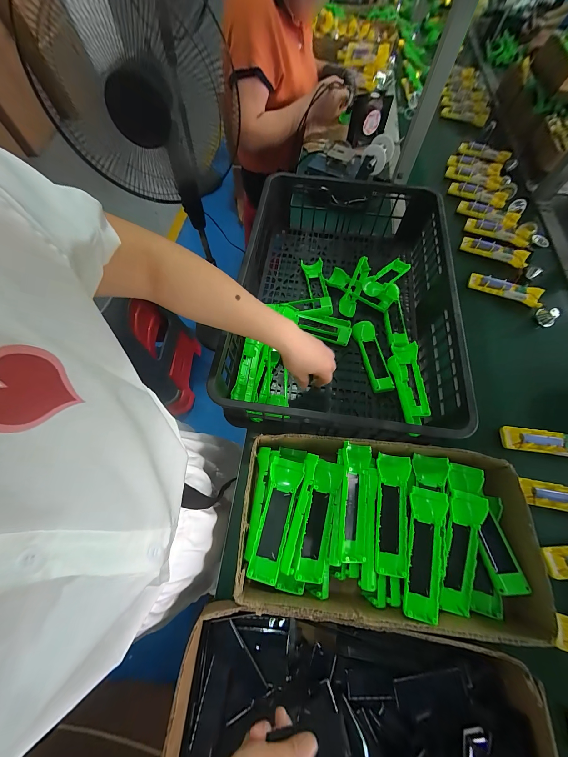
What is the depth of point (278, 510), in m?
0.380
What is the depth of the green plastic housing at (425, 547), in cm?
38.3
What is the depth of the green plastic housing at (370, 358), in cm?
56.5
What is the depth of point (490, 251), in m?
0.709
